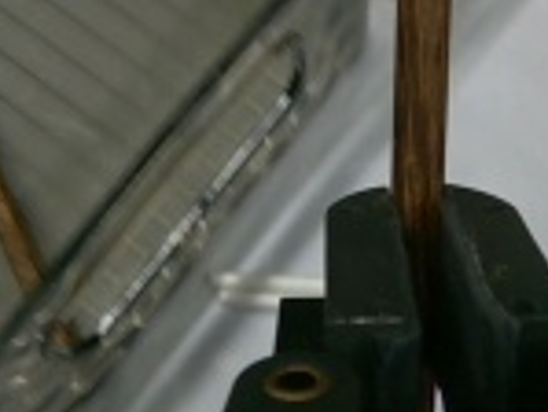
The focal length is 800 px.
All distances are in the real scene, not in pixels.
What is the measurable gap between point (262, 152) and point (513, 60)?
8.1cm

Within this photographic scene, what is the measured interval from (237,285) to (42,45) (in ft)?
0.299

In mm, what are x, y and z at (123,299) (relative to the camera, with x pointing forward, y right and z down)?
(182, -33, 21)

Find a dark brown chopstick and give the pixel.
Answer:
(421, 34)

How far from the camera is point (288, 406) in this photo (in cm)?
6.8

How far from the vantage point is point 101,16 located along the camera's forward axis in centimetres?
24.0

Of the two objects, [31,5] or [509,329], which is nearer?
[509,329]

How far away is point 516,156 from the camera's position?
0.221 m

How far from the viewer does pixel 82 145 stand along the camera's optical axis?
0.760ft

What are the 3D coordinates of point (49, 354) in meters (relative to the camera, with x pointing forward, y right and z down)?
(0.163, -0.044, 0.030)

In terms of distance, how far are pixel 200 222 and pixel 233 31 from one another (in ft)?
0.222

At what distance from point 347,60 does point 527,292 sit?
0.497 ft

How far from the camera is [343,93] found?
9.04 inches

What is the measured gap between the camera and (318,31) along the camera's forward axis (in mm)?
182

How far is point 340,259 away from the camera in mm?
89

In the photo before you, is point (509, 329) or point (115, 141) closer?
point (509, 329)

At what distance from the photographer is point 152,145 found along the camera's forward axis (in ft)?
0.489

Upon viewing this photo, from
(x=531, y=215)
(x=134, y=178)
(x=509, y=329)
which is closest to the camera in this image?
(x=509, y=329)
